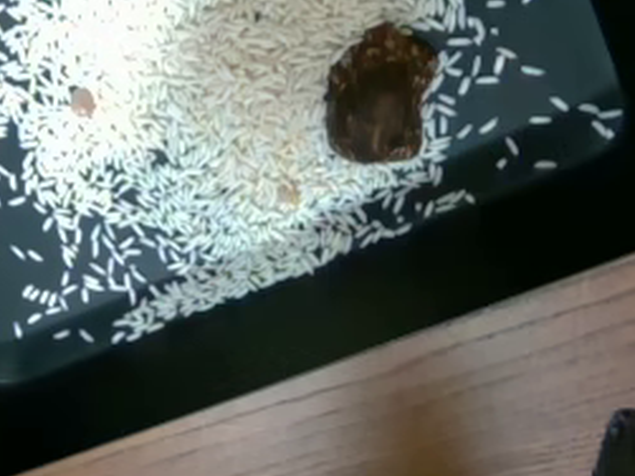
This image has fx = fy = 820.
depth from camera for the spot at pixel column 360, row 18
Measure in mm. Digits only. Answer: 242
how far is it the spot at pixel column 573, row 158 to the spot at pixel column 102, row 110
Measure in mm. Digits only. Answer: 150
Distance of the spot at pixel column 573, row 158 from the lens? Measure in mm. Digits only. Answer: 272
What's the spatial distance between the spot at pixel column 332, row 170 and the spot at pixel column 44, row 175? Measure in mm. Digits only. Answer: 95
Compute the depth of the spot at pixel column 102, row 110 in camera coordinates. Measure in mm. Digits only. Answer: 253
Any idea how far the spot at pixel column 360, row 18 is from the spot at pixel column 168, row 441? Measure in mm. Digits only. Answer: 182
